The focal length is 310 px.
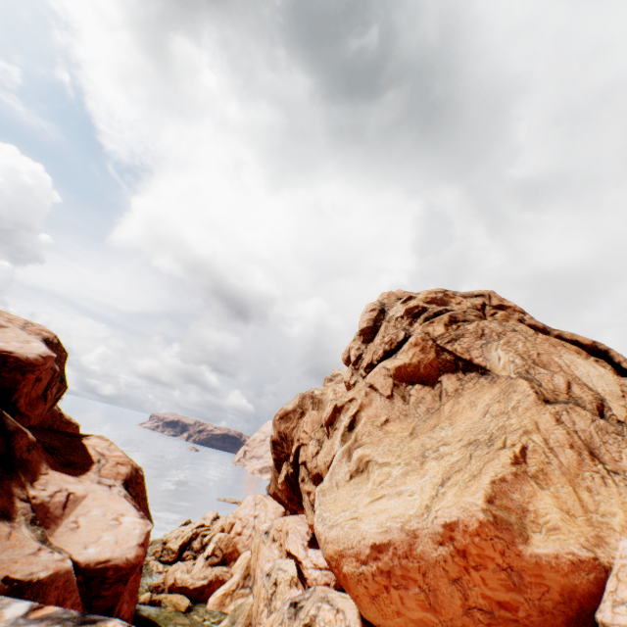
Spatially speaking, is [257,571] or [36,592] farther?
[257,571]

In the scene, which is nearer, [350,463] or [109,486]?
[350,463]

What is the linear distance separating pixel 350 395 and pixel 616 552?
14018 mm

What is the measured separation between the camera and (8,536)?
42.9 feet

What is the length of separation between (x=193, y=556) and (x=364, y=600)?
43.3m

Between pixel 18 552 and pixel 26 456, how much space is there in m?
8.27

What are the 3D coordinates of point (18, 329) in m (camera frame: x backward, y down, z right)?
(-26.23, 1.35, -24.72)

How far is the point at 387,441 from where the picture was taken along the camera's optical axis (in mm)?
18578

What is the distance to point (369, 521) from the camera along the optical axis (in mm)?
13930

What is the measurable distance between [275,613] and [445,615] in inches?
385

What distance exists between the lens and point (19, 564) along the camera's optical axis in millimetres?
12586

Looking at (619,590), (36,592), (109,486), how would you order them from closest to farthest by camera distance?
1. (619,590)
2. (36,592)
3. (109,486)

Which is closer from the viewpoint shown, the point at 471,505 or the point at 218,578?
the point at 471,505

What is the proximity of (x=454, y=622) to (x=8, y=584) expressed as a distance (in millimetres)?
17057

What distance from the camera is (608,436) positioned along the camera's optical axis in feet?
54.1

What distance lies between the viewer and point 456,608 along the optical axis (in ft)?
40.3

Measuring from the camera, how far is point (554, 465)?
14617mm

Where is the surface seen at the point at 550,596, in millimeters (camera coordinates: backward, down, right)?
(-11836, 10671, 8932)

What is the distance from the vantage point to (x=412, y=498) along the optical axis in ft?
47.8

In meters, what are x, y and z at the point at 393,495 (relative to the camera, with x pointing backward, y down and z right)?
(-14.97, 8.68, 3.81)

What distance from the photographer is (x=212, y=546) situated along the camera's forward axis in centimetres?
4094

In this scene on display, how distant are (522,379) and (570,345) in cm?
1292

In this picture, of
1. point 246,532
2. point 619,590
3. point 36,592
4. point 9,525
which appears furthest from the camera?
point 246,532
